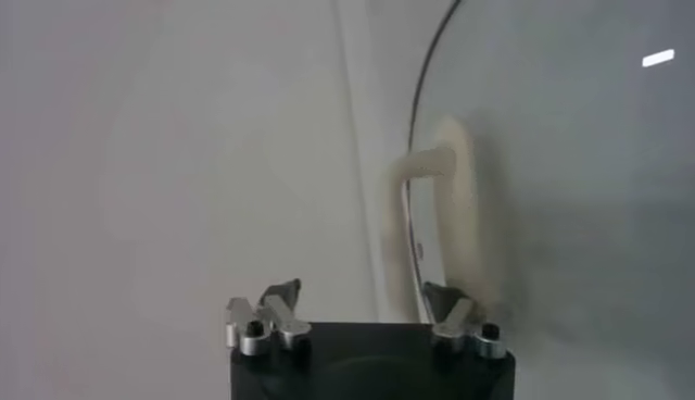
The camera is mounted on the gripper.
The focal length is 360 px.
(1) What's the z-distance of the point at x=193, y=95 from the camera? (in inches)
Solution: Around 20.1 inches
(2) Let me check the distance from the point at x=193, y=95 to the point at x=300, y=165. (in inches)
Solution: Around 7.1 inches
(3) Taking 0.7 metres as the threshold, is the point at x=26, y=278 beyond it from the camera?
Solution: No
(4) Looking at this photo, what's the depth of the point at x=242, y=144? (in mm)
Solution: Around 522 millimetres
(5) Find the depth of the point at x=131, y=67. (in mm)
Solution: Around 497 millimetres
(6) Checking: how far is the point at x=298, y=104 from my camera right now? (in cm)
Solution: Around 53.5 centimetres
